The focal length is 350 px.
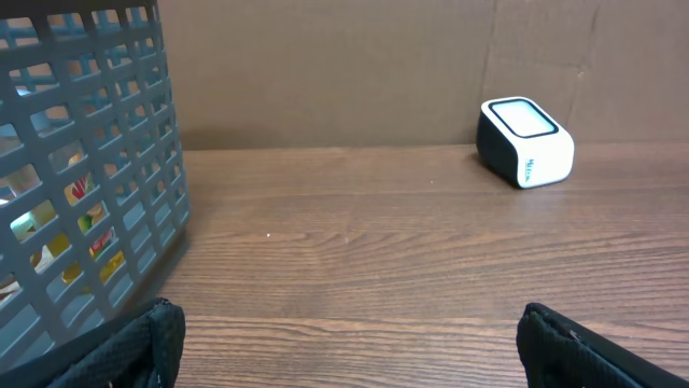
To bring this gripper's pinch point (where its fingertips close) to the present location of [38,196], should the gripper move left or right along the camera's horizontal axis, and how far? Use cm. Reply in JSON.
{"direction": "left", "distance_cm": 17.0}

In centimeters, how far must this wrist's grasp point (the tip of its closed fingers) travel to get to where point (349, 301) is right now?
23.2

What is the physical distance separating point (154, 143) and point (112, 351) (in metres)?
0.271

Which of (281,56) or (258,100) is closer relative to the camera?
(281,56)

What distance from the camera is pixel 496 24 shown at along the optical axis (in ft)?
1.699

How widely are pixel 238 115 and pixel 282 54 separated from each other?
141mm

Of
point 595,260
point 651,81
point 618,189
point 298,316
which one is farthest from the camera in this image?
point 651,81

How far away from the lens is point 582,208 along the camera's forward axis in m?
0.423

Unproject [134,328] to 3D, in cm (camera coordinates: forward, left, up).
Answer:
(7.8, 4.8, -3.0)

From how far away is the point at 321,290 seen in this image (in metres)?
0.331

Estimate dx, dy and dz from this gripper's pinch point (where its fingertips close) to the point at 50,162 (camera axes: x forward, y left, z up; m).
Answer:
(0.104, 0.170, 0.053)

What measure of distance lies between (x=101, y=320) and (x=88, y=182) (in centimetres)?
9.8

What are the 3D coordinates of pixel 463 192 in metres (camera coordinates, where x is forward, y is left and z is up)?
(0.471, -0.158, 0.004)

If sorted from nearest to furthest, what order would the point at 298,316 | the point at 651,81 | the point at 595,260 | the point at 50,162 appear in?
the point at 50,162 → the point at 298,316 → the point at 595,260 → the point at 651,81

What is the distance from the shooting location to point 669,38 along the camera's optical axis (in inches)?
19.97

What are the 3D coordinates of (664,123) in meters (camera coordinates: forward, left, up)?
(0.567, -0.522, 0.117)

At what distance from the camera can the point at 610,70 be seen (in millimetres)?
535

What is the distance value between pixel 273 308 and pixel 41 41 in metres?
0.246

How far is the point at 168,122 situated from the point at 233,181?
209 mm

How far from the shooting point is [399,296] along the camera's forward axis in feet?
1.047

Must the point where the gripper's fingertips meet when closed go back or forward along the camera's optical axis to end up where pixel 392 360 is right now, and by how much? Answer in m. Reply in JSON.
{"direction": "forward", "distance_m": 0.170}

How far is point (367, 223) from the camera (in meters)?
0.421

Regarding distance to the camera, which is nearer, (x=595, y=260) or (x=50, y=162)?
(x=50, y=162)

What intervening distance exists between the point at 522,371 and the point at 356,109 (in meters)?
0.463

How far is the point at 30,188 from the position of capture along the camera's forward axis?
19.0cm

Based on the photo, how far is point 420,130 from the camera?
61.3 cm
